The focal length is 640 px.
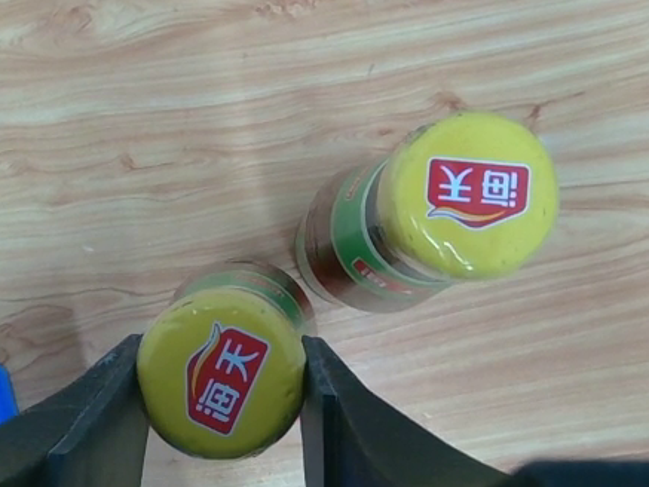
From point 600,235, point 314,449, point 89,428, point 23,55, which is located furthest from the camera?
point 600,235

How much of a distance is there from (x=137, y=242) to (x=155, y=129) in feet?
0.18

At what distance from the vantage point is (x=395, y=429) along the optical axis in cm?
9.1

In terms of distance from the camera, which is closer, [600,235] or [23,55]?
[23,55]

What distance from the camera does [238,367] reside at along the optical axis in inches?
4.63

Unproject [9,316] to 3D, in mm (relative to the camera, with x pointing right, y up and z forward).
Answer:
(-153, -36, 293)

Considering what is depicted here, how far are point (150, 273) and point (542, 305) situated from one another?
19.0 centimetres

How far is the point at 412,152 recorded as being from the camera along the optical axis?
124 millimetres

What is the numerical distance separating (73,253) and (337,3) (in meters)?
0.18

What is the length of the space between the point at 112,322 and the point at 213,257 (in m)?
0.06

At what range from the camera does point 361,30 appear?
32.1 cm

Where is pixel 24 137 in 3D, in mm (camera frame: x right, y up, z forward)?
(-147, 52, 300)

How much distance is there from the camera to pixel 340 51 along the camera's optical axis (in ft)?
1.05

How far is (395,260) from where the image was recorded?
0.466 feet

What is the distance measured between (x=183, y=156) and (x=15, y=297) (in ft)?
0.35

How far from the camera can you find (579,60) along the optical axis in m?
0.33

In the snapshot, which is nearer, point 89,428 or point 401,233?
point 89,428

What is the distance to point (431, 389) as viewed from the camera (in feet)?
1.02

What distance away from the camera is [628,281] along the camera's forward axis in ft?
1.07

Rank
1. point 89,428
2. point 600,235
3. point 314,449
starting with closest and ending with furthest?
point 89,428 → point 314,449 → point 600,235

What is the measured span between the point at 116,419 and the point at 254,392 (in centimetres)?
2.7

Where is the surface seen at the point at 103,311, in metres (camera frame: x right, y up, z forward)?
(-0.107, -0.033, 0.298)

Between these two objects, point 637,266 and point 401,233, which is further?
point 637,266
